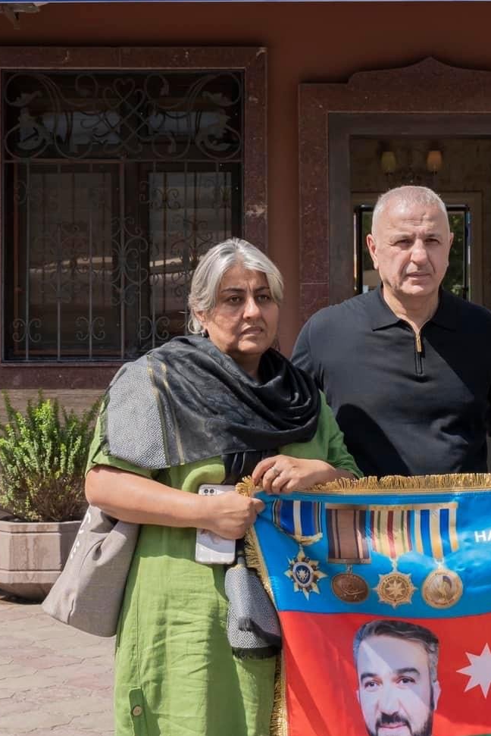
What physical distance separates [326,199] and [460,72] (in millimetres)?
1163

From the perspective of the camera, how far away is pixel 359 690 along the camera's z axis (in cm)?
316

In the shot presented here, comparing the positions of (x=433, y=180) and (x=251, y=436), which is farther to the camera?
(x=433, y=180)

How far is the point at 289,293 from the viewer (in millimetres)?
8233

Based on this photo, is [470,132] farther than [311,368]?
Yes

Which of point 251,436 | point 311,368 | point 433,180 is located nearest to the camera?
point 251,436

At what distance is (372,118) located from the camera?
8174mm

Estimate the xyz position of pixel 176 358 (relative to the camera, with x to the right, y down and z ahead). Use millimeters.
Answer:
(-162, -22, 3074)

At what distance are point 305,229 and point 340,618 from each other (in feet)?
17.0

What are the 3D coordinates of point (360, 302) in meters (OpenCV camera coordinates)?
(0.32, -0.18, 3.58)

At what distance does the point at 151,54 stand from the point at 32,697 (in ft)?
13.6

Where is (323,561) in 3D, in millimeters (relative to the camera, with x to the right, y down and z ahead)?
(192, 469, 3160)

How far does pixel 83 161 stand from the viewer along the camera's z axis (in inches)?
330

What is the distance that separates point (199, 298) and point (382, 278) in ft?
2.08

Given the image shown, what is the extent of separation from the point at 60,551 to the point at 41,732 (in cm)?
256

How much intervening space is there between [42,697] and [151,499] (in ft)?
10.8

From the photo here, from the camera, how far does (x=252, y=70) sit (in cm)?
817

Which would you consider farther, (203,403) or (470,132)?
(470,132)

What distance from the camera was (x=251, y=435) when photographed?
302 cm

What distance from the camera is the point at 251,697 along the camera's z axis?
3073 millimetres

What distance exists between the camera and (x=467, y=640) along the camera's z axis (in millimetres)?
3180

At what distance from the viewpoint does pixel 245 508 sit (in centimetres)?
297

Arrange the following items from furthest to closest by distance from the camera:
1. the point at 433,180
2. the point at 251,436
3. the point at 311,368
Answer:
the point at 433,180
the point at 311,368
the point at 251,436
